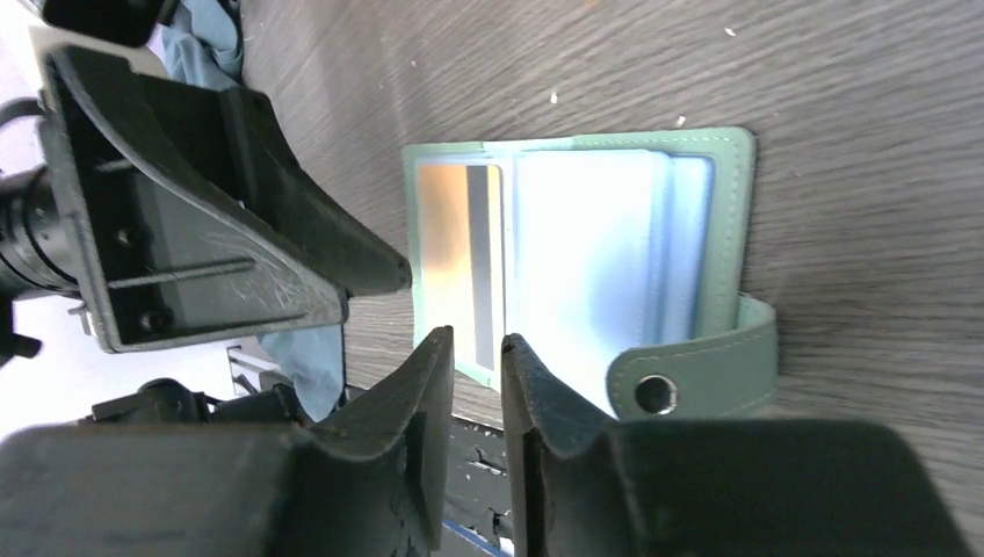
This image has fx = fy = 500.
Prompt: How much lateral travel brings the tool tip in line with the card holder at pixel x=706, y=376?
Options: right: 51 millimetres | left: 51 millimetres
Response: right: 51 millimetres

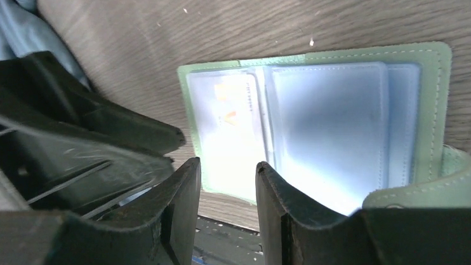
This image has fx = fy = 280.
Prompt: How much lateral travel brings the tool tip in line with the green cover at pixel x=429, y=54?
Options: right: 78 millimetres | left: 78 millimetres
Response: right: 78 millimetres

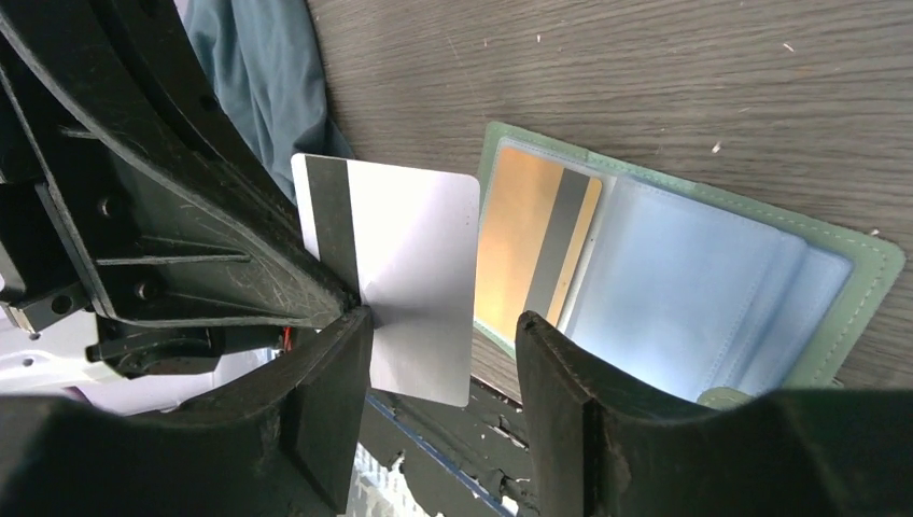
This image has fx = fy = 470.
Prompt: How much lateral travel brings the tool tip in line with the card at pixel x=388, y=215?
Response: left: 14 millimetres

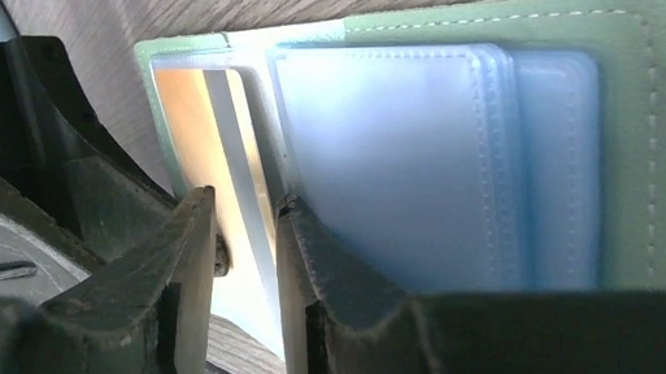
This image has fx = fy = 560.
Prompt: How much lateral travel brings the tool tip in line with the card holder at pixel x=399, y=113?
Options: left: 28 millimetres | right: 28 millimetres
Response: right: 28 millimetres

